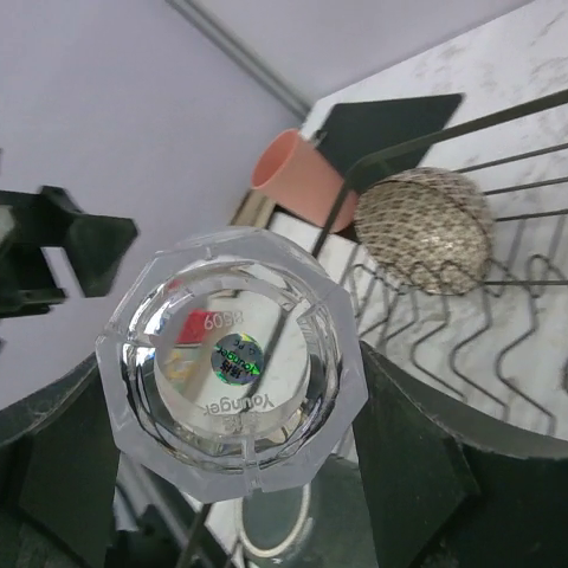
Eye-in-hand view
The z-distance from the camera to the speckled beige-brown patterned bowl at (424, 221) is 35.1 centimeters.
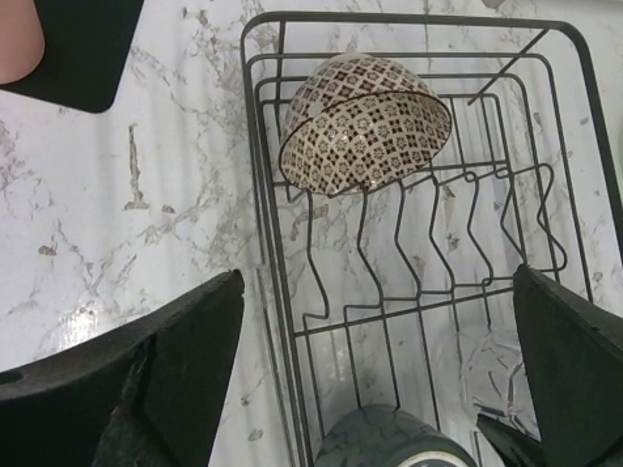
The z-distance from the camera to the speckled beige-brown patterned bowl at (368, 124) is 31.3 centimeters.
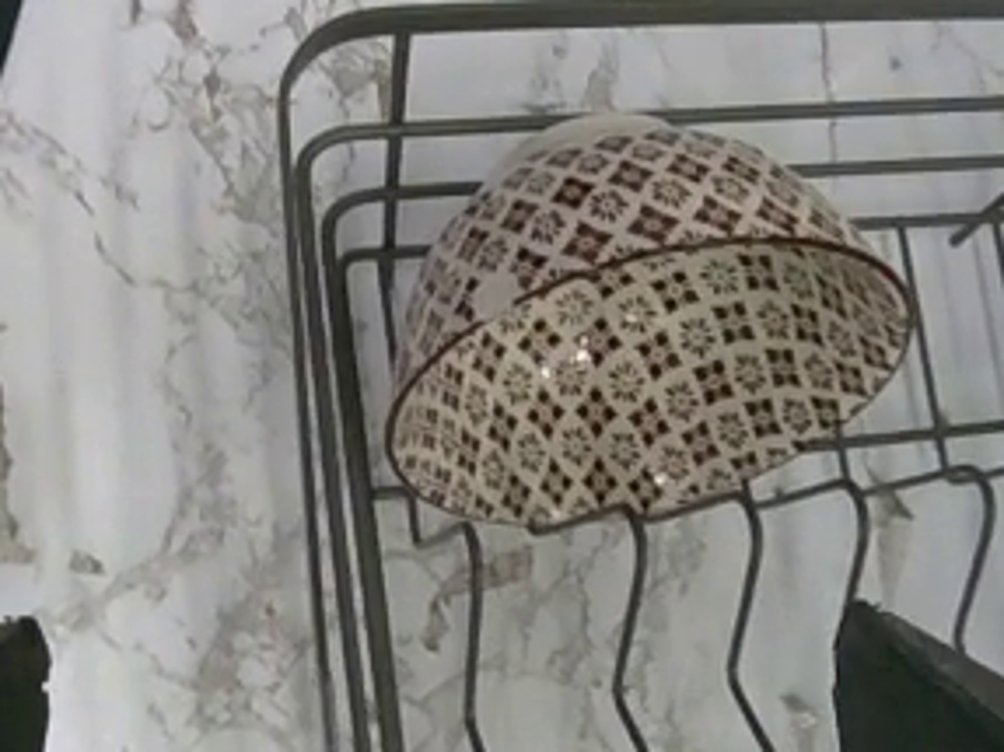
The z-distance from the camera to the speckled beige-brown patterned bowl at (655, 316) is 27.9 centimeters.
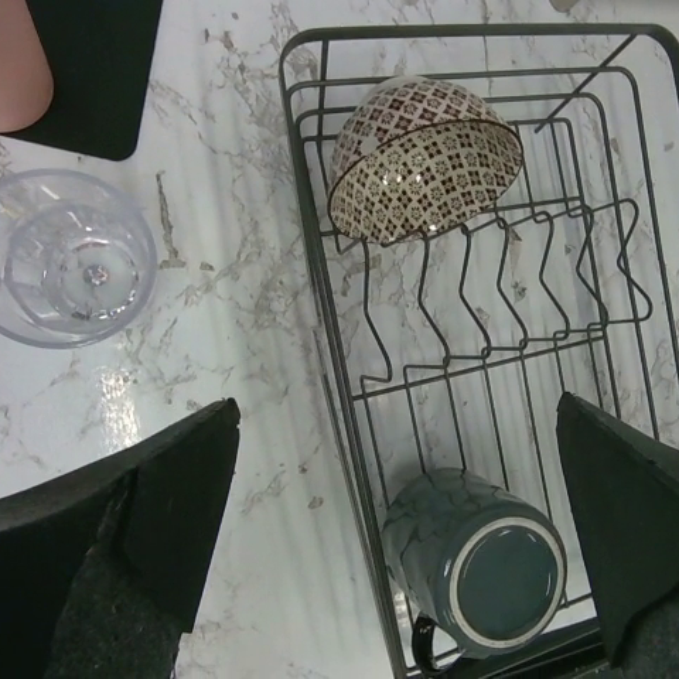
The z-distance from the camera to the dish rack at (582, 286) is 44.6 centimeters.
